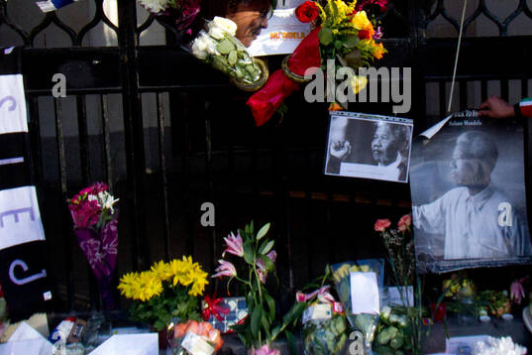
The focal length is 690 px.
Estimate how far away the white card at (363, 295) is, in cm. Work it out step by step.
Edges: (365, 271), (365, 314)
True size ≈ 23.1 cm
Apparent size = 314 - 271 = 43 px
Distance = focal length × true size / apparent size = 690 × 23.1 / 43 = 370.7 cm
